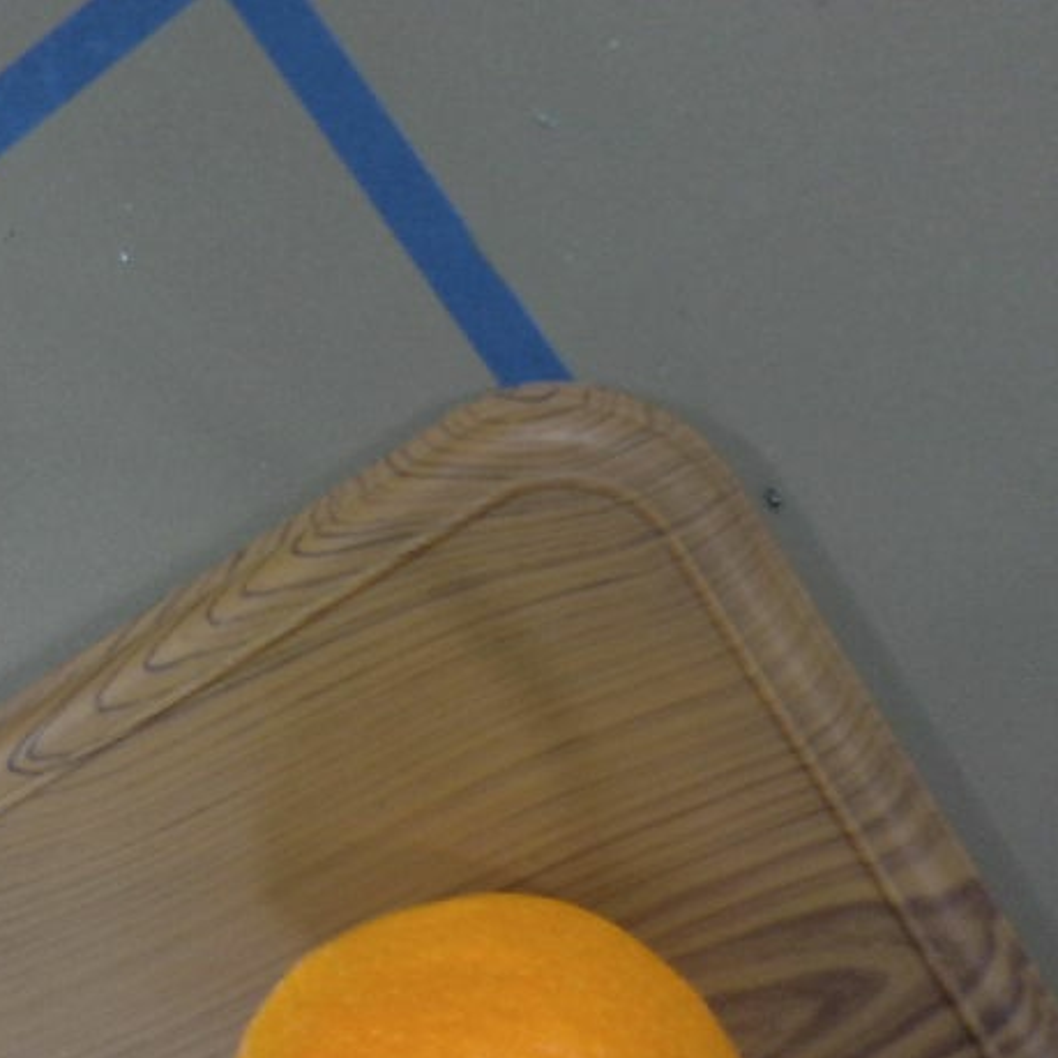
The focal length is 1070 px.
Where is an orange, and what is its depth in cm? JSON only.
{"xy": [496, 1013], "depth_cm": 12.4}
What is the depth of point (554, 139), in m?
0.166
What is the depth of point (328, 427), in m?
0.172
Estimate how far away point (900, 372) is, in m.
0.166
